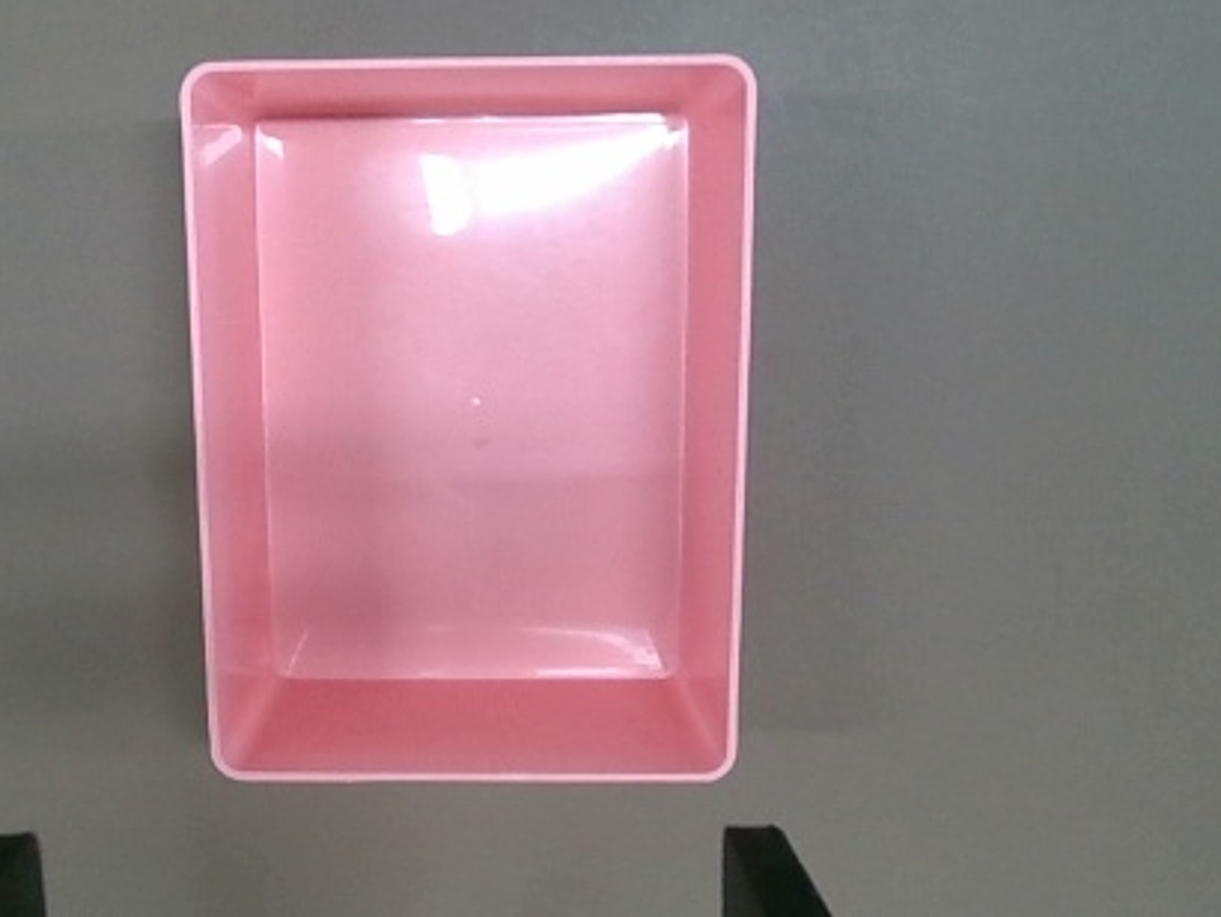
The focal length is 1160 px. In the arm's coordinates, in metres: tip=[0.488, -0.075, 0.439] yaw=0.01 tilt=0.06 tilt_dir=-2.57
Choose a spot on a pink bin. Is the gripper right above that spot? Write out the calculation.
Pink bin: at (472, 427)
Spot straight below the gripper: (473, 419)
Error right in the picture ≈ -0.001 m
Error up in the picture ≈ -0.004 m
Picture right, in the arm's axes = (cos(yaw), sin(yaw)) = (cos(0.01), sin(0.01)) = (1.000, 0.010)
Picture up, in the arm's axes = (-sin(yaw), cos(yaw)) = (-0.010, 1.000)
Move = error right · picture right + error up · picture up = -0.001 · (1.000, 0.010) + (-0.004) · (-0.010, 1.000) = (-0.001, -0.004) m
New position = tip + move = (0.488, -0.075) + (-0.001, -0.004) = (0.487, -0.079) m
Distance to move = √((-0.001)² + (-0.004)²) = 0.004 m
Lined up (within 0.02 m)? 0.004 < 0.02, so yes
